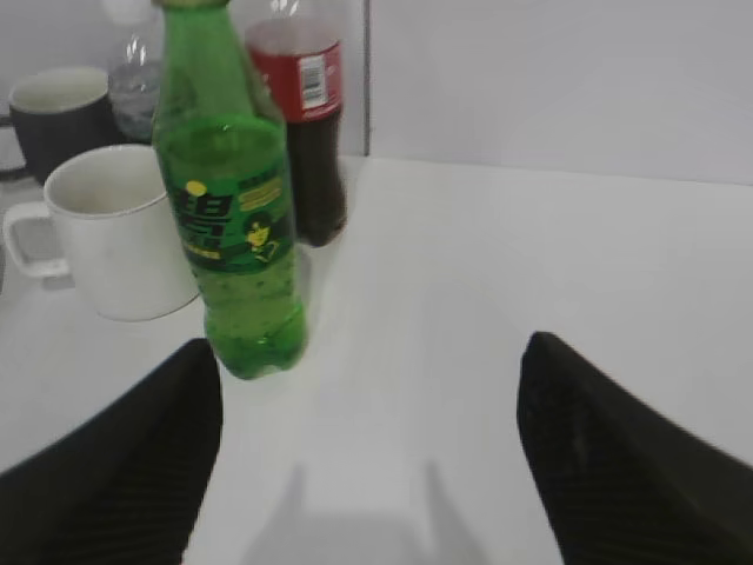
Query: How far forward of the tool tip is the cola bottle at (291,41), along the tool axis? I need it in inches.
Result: Approx. 10.9 in.
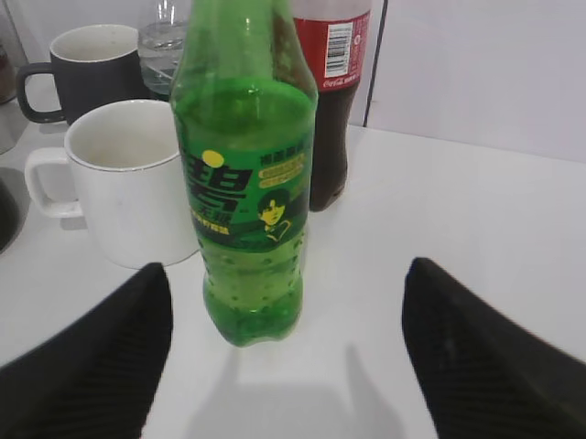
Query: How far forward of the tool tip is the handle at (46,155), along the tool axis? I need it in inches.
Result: Approx. 6.8 in.
